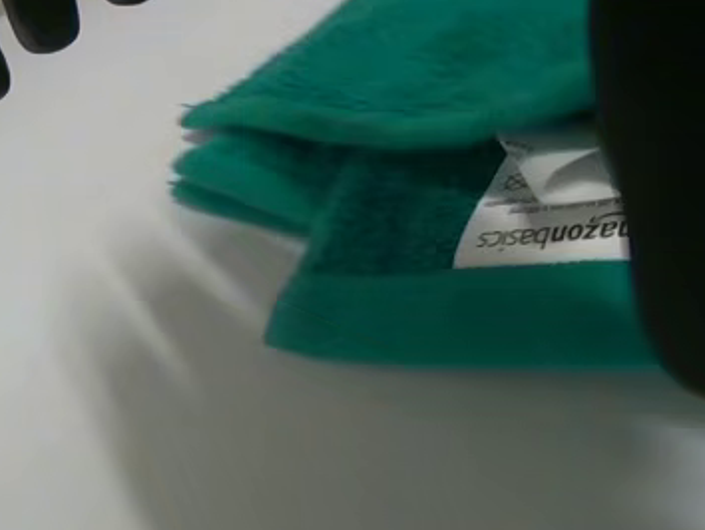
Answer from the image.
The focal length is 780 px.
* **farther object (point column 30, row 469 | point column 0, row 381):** point column 0, row 381
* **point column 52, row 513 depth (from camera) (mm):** 177
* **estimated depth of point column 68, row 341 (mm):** 226
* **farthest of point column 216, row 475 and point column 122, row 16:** point column 122, row 16
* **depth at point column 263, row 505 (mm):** 160
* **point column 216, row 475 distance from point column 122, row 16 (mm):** 368
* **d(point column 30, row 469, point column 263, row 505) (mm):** 69
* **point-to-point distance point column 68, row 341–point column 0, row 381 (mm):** 23
